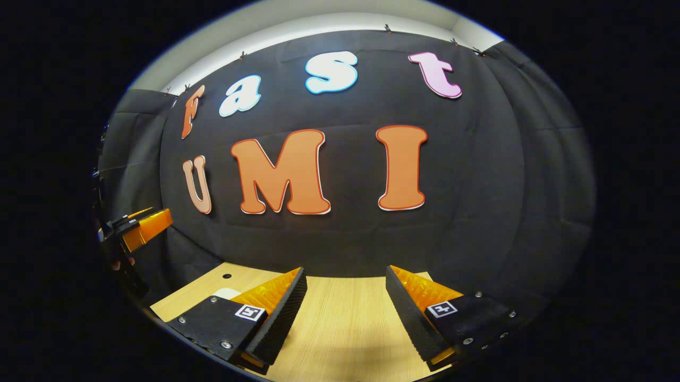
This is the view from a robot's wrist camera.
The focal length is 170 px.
Operator: Say which is nearer to the lens: point (379, 113) or point (325, 271). Answer in a sentence.
Robot: In this photo, of point (379, 113) and point (325, 271), the one closer to the camera is point (379, 113).
Operator: How much distance separates the camera from point (256, 279) (centimeters)? Roughly is fine. Tell me briefly.
Robot: The distance between the lens and point (256, 279) is 68 cm.
Operator: Report the depth value at point (343, 186). Measure in centimeters. Roughly is fine. Tell me briefly.
Robot: The depth at point (343, 186) is 57 cm.
Operator: Which lies at a shorter distance from the camera: point (377, 236) or point (320, 110)? Answer in a sentence.
Robot: Comparing point (377, 236) and point (320, 110), the smaller distance from the camera belongs to point (320, 110).
Operator: How far into the scene is point (345, 244), counting from the camera (centimeters)? Roughly is fine. Tell me briefly.
Robot: The camera sees point (345, 244) at a depth of 64 cm.
Operator: How far is point (345, 244) away from point (320, 110) (centimeters)? Roughly is fine. Tell me briefly.
Robot: The distance of point (345, 244) from point (320, 110) is about 56 cm.
